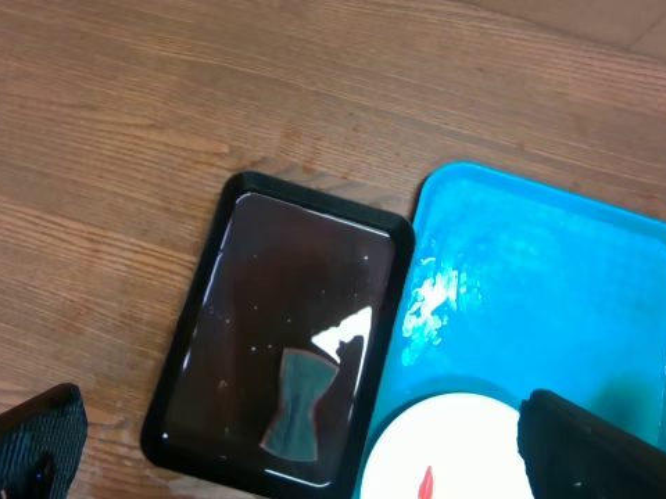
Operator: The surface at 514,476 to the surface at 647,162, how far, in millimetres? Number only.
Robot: 367
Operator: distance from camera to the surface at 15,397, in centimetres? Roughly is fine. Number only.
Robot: 39
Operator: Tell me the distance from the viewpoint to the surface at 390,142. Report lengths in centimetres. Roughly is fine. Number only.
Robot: 48
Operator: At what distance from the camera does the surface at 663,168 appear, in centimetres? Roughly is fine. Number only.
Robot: 52
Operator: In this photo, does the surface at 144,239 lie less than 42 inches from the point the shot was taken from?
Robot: yes
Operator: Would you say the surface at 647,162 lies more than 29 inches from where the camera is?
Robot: no
